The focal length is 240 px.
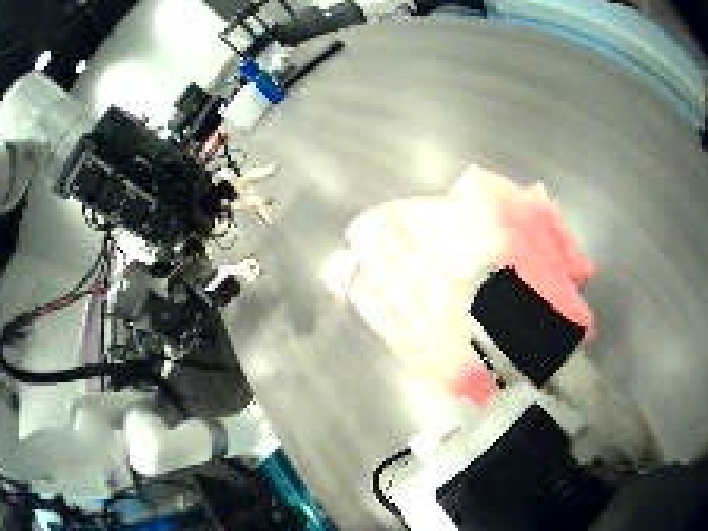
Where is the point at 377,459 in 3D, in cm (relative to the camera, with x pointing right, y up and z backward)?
(4.2, -28.6, -29.0)

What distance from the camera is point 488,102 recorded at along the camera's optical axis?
39.6 centimetres

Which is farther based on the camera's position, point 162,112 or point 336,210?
point 162,112

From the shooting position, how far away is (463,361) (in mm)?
262

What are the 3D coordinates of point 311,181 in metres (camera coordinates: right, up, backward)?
(-0.100, 0.203, -0.553)

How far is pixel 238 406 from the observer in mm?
1402

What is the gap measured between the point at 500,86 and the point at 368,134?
0.322 metres

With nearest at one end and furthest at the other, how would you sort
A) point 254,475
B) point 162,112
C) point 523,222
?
point 523,222, point 254,475, point 162,112

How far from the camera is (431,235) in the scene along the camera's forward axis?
0.987 ft

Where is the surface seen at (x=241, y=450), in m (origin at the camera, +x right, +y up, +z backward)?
(-0.235, -0.406, -0.397)

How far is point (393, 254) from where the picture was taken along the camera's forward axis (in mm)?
303

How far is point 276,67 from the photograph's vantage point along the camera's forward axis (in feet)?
2.527

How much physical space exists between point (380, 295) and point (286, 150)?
0.573m

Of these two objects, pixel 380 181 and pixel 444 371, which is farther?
pixel 380 181

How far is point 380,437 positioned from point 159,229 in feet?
1.251

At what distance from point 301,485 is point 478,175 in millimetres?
700

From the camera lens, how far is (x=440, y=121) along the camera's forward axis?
434mm

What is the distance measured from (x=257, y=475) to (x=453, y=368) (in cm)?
56.6

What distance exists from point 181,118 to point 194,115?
36.0 centimetres

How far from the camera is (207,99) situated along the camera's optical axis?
137.91 inches

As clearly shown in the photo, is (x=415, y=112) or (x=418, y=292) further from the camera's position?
(x=415, y=112)

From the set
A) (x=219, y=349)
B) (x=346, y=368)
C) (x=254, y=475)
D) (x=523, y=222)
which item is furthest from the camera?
(x=219, y=349)

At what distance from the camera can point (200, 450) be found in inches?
12.46
